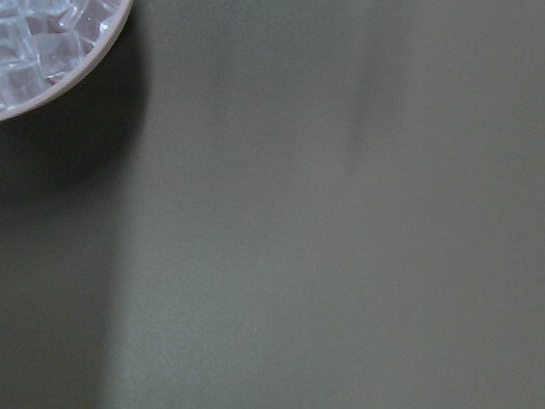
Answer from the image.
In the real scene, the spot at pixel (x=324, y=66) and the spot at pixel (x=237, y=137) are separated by 0.08 meters, point to point.
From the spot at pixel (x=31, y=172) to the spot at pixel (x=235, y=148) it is 0.14 meters.
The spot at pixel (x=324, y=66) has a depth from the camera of 0.34 meters.
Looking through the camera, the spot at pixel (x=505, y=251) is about 0.37 meters away.
